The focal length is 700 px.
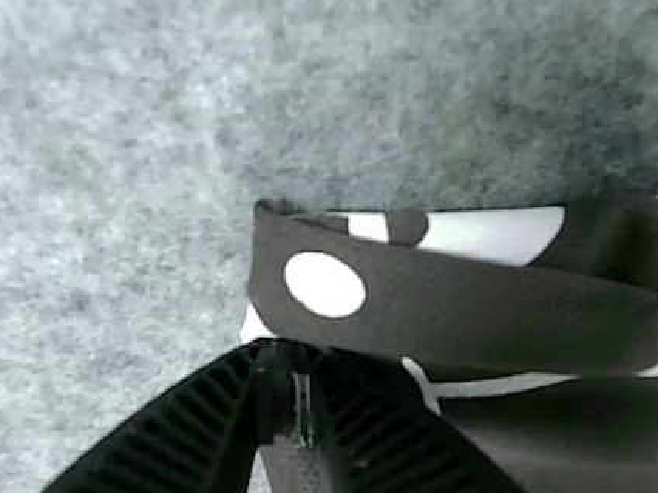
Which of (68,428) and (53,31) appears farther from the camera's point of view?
(68,428)

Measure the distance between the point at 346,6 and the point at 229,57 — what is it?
0.054ft

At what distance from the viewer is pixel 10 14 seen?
0.09m

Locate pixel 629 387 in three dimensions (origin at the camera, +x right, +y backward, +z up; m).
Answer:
(0.053, -0.126, -0.025)

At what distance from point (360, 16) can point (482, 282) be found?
4.6 centimetres

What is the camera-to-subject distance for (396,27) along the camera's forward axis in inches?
3.48

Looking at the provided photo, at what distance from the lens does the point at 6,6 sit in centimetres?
8.7

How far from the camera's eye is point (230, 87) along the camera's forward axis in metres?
0.09

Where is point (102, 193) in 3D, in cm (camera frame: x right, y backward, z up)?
(-3.3, -10.1, 0.8)

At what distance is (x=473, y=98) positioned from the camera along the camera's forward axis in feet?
0.31

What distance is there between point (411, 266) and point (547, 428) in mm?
45

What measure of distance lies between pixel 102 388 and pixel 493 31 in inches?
3.37

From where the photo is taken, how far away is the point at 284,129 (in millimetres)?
96

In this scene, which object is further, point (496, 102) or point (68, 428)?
point (68, 428)

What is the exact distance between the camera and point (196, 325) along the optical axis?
11.5 cm

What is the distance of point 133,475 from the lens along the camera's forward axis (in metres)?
0.09

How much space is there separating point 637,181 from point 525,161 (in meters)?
0.02

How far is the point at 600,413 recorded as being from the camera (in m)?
0.13

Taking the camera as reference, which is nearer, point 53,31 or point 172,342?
point 53,31

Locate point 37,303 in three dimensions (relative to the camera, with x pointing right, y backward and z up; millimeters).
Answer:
(-46, -112, -9)
